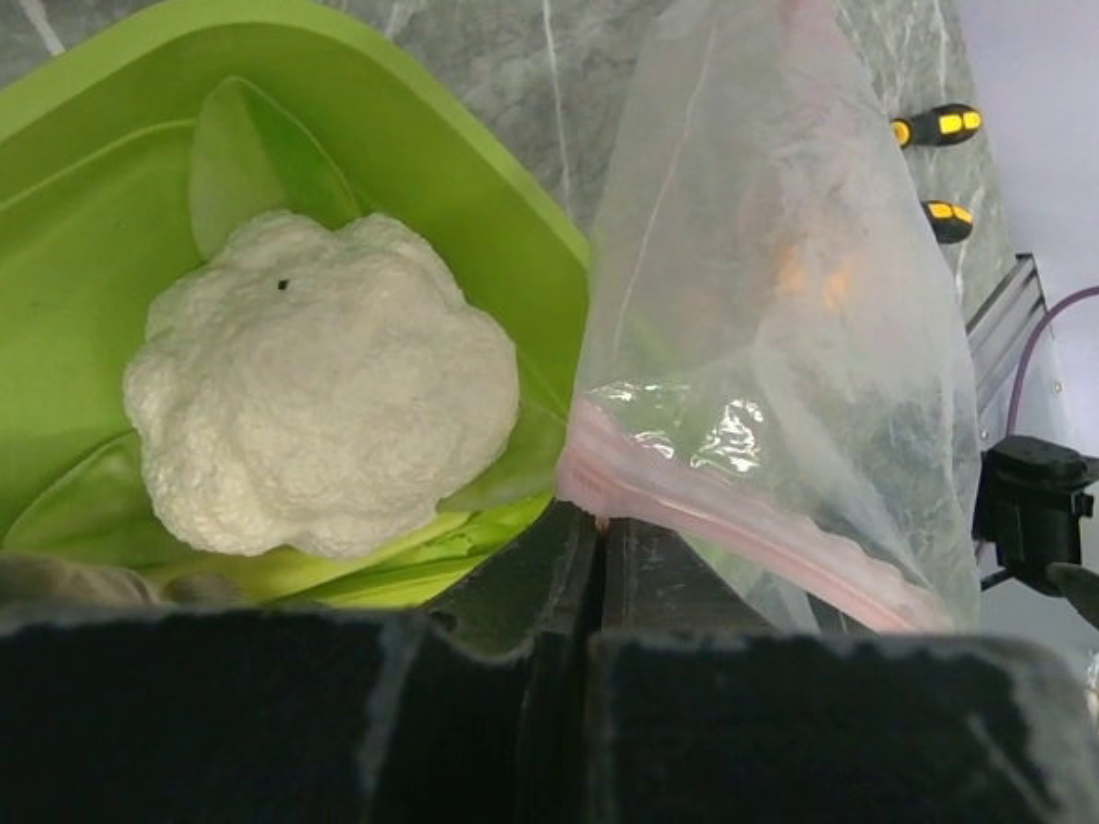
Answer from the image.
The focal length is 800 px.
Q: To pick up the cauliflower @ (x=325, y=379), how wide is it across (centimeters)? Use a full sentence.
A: To fit around the cauliflower @ (x=325, y=379), the fingers should spread 11.0 cm.
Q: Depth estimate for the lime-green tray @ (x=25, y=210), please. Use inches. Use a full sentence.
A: Looking through the camera, the lime-green tray @ (x=25, y=210) is about 8.8 in away.
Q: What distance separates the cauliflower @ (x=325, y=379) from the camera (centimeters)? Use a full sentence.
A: Along the camera's viewing axis, the cauliflower @ (x=325, y=379) is 22.0 cm out.
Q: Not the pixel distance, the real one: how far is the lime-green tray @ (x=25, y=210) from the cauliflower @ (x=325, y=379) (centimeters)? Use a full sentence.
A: Going straight from the lime-green tray @ (x=25, y=210) to the cauliflower @ (x=325, y=379) covers 10.0 cm.
